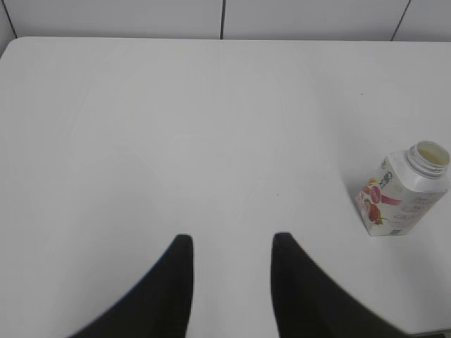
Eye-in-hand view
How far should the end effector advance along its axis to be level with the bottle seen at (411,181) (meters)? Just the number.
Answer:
0.222
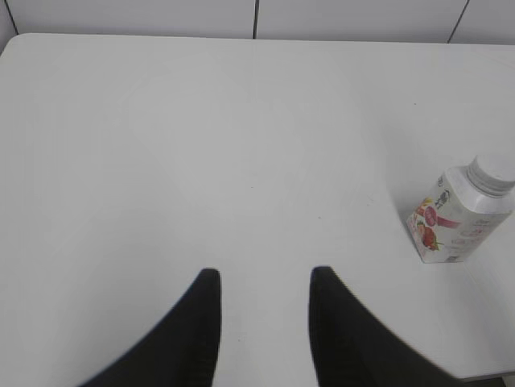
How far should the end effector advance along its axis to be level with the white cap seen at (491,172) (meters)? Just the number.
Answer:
0.225
